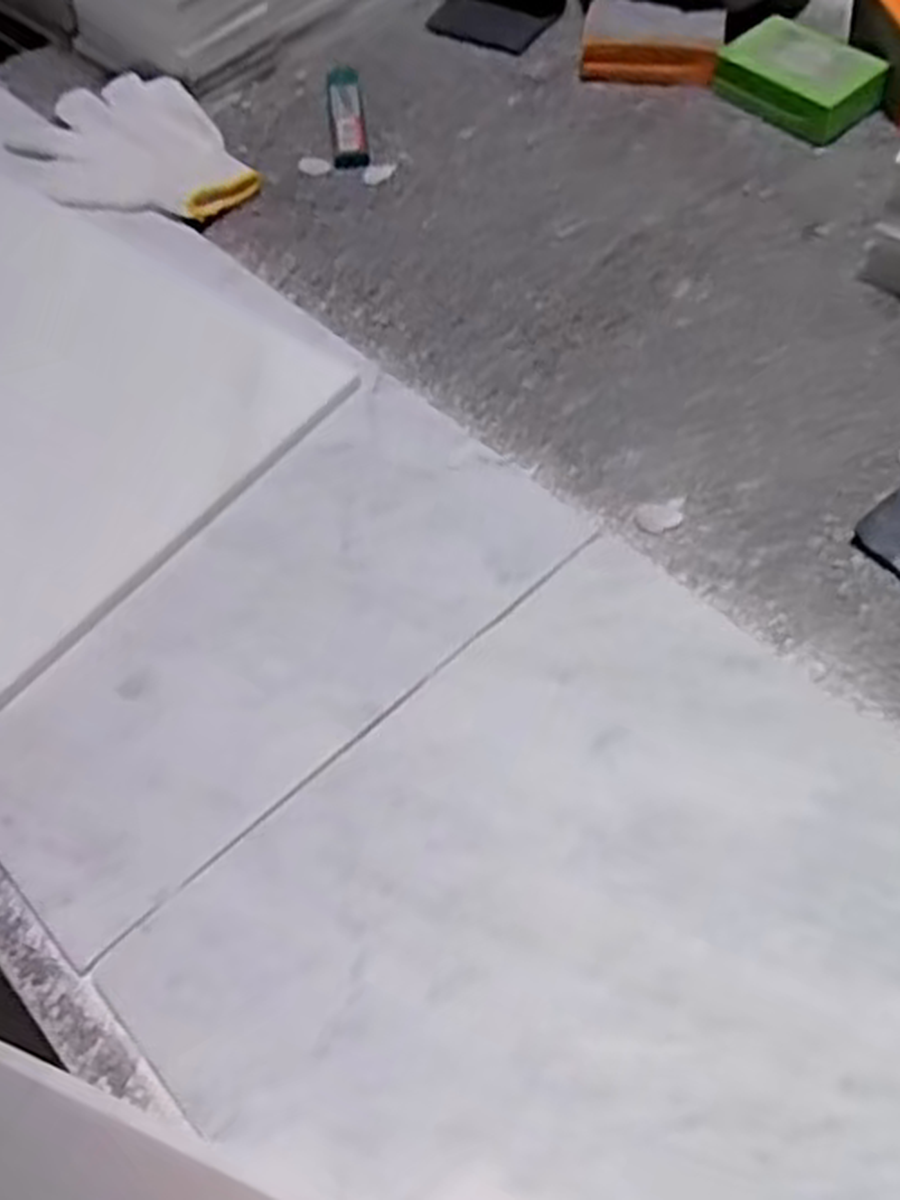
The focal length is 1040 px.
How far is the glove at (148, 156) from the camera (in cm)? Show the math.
Opposite edges: (5, 146), (226, 146)
Actual span ≈ 14.9 cm
Apparent span = 226 - 5 = 221 px
Distance = focal length * actual span / apparent span = 1040 * 14.9 / 221 = 70.1 cm
